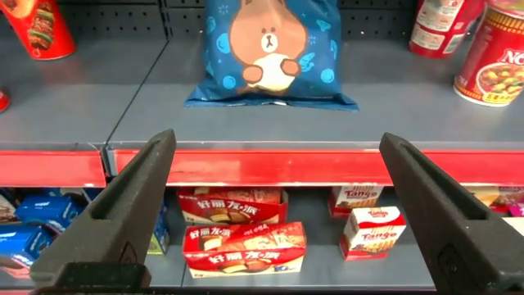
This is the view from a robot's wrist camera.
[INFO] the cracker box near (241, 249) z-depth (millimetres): 508
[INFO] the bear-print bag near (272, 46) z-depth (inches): 11.3
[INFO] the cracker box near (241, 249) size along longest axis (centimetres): 23.1
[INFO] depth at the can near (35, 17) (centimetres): 38.0
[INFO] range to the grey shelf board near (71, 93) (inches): 14.0
